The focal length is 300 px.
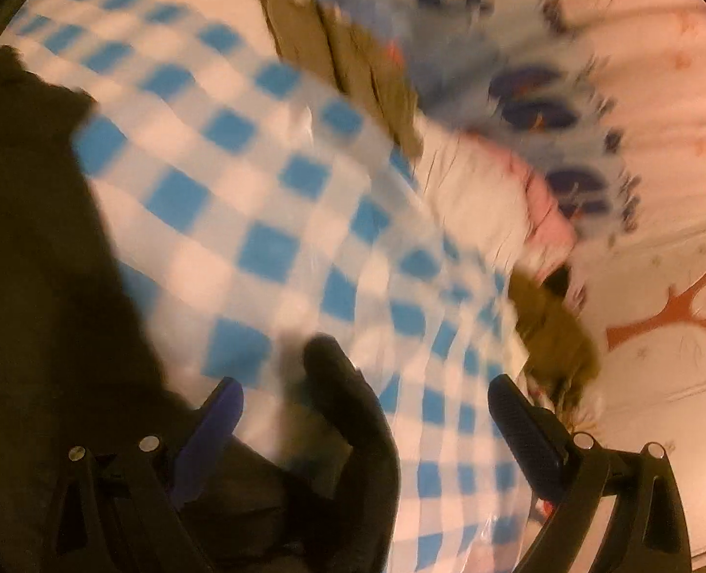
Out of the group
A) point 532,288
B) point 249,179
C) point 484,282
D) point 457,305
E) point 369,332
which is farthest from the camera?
point 532,288

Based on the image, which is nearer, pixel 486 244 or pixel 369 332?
pixel 369 332

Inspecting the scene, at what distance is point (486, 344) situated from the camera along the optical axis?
1.929 ft

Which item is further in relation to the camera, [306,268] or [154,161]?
[306,268]

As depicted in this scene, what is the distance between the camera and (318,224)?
350 mm

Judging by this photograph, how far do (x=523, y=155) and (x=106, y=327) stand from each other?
41.49 inches

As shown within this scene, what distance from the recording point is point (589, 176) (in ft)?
2.410

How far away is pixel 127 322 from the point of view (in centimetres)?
18.4

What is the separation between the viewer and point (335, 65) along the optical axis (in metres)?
0.390

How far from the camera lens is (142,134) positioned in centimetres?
21.5

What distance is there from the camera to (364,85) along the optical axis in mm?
408

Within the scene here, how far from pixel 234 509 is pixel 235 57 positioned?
1.625ft

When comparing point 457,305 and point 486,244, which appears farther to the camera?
point 486,244

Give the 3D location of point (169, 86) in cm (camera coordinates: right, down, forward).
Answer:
(-20.8, -22.6, 23.5)

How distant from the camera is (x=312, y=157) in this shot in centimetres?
36.6

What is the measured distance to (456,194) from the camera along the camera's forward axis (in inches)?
25.14

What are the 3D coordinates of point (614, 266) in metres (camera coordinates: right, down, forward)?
(1.088, -0.095, 0.906)

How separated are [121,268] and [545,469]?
28.3 centimetres

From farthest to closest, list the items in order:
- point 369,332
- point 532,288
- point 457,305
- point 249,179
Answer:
point 532,288
point 457,305
point 369,332
point 249,179

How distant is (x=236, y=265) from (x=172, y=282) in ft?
0.215

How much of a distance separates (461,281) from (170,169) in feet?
1.630

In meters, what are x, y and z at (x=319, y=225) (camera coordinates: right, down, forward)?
(-0.040, -0.072, 0.351)

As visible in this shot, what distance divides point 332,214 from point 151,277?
0.227 meters
